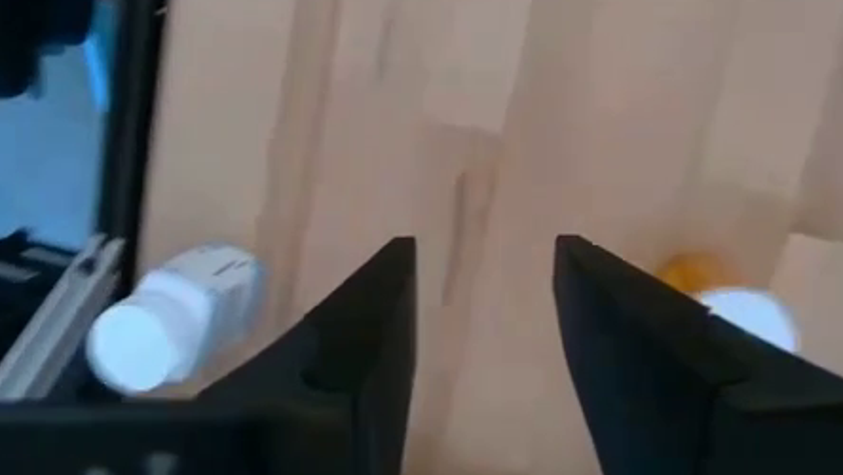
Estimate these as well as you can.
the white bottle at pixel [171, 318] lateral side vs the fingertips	Left
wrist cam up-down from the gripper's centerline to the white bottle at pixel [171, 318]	103 mm down
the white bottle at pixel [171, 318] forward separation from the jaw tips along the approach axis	129 mm
